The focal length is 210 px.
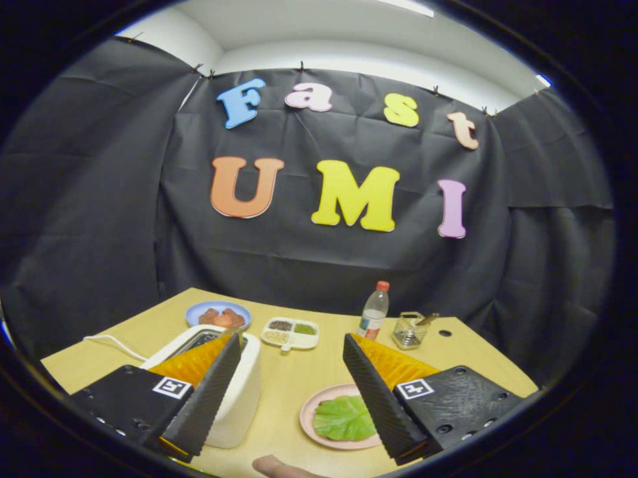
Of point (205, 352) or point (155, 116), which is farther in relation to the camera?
point (155, 116)

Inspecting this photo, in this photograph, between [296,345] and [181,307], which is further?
[181,307]

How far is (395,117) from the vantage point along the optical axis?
2.798 feet

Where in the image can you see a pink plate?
(309, 413)

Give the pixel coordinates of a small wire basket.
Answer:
(409, 330)

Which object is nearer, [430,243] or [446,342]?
[446,342]

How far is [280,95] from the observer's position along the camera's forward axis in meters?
0.836

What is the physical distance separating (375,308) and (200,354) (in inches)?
19.18

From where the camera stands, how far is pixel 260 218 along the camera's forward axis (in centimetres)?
85.4

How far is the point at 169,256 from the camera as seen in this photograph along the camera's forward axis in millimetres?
799

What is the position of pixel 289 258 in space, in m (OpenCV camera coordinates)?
(-0.120, 0.091, 0.864)

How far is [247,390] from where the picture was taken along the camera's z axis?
18.6 cm

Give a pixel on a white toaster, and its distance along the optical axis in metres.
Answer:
[236, 392], 0.152 metres

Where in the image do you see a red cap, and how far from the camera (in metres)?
(383, 286), 0.516 metres

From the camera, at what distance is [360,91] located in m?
0.843

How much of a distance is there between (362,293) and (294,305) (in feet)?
0.985

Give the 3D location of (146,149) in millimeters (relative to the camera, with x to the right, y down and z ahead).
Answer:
(-734, -460, 614)

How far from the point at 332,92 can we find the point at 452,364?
1.376 m

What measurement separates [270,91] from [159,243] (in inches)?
40.71

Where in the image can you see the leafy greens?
(343, 418)

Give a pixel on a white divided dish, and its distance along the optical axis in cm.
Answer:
(290, 332), 55.7 cm

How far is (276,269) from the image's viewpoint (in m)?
0.861

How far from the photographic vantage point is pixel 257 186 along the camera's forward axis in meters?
0.854
